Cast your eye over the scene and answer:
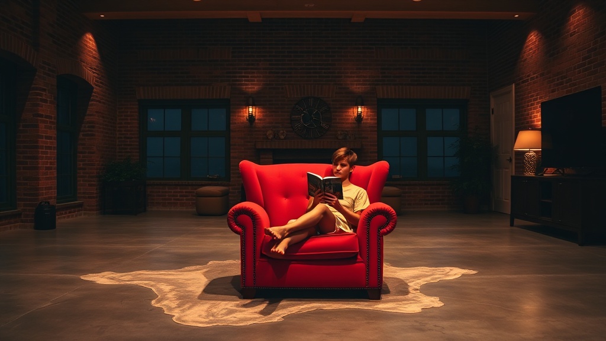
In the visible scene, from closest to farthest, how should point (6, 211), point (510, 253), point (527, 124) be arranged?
point (510, 253) < point (6, 211) < point (527, 124)

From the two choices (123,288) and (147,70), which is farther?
(147,70)

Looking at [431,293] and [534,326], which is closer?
[534,326]

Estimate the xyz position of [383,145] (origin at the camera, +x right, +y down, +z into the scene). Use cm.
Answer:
(163, -51, 1010)

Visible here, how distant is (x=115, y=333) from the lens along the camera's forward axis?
8.45ft

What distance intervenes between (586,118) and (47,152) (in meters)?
7.32

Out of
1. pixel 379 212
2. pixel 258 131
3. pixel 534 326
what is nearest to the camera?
pixel 534 326

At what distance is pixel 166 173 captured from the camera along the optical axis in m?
10.1

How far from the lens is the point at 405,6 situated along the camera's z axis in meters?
7.93

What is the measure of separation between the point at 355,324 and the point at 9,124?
250 inches

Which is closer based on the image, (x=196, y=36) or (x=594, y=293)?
(x=594, y=293)

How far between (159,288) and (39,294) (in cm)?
78

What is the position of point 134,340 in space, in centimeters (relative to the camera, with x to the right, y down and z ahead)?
(-84, 84, 247)

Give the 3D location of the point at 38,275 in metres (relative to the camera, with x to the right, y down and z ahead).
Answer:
(-2.10, 0.83, 3.94)

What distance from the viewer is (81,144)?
29.3 ft

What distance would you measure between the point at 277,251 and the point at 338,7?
5910mm

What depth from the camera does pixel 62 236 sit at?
20.4 feet

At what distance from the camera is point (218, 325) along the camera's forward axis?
2.71 m

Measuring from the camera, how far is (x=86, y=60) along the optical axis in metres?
8.55

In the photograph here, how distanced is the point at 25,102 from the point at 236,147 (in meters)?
3.83

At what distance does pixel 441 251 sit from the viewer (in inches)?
202

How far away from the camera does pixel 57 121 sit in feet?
27.3

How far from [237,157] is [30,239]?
4.46 m
